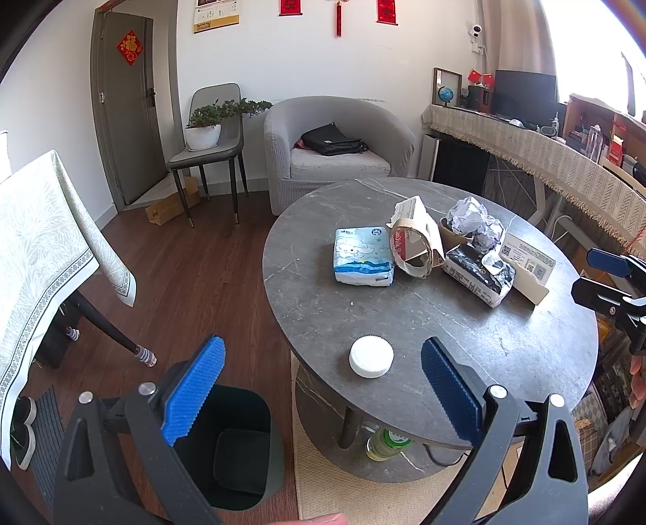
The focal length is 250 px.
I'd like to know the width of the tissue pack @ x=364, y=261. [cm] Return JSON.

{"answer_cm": 5.7}

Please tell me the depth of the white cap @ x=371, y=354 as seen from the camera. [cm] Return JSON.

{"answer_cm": 16.4}

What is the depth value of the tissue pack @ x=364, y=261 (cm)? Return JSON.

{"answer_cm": 22.6}

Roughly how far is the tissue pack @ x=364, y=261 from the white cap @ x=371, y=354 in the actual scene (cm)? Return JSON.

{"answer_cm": 9.1}

